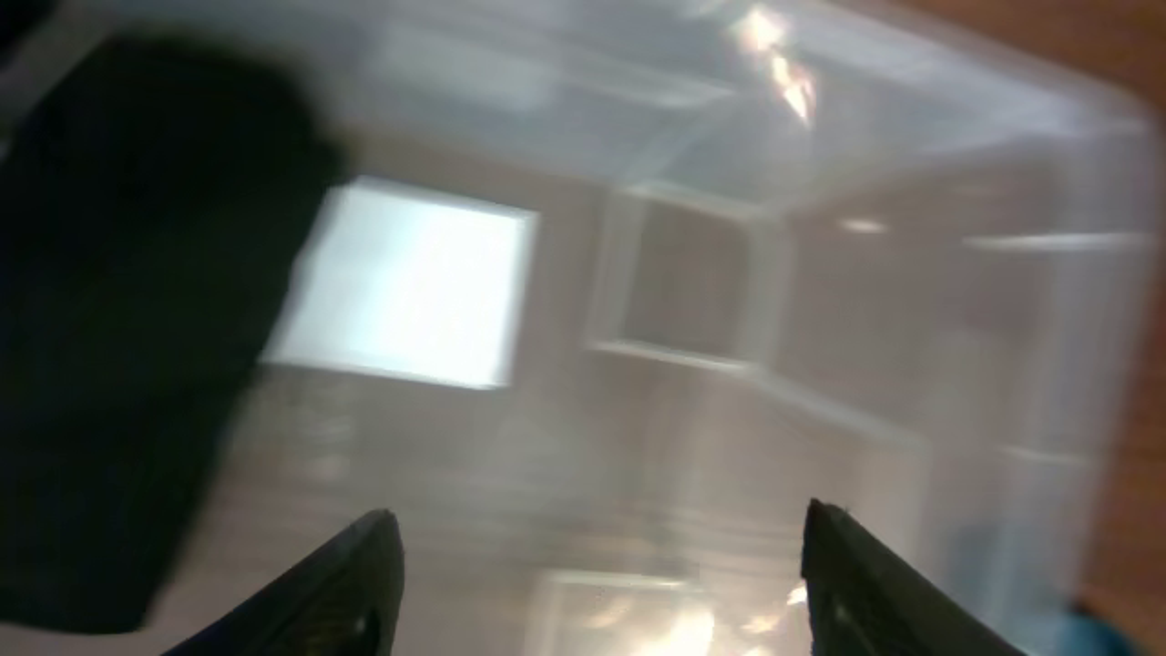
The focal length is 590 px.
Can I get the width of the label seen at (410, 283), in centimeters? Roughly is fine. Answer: 9 cm
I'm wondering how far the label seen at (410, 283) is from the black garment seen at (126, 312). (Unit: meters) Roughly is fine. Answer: 0.10 m
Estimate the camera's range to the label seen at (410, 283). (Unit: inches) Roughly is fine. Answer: 10 in
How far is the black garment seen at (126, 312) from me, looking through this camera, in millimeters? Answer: 218 mm
